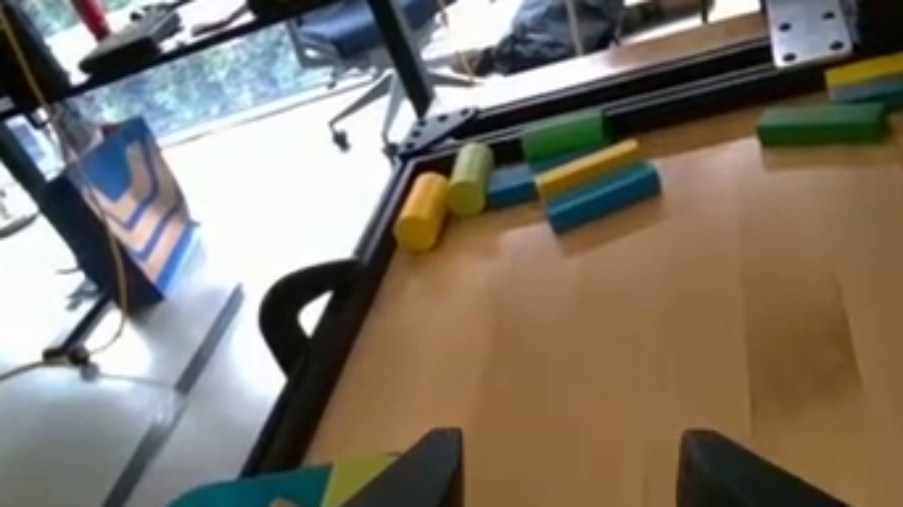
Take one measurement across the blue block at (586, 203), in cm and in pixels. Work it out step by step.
Real size ≈ 7.2 cm
Edge pixels: (549, 218), (655, 176)
Size in pixels = √((655 − 549)² + (218 − 176)²) = 114 px
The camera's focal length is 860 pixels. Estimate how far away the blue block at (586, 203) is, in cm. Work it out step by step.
Distance = focal length × real size ÷ size in pixels = 860 × 7.2 ÷ 114 = 54.3 cm
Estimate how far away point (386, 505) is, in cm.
8.2
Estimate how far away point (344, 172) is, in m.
3.157
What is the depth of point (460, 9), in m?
3.290
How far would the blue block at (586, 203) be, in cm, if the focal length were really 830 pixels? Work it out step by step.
Distance = focal length × real size ÷ size in pixels = 830 × 7.2 ÷ 114 = 52.4 cm
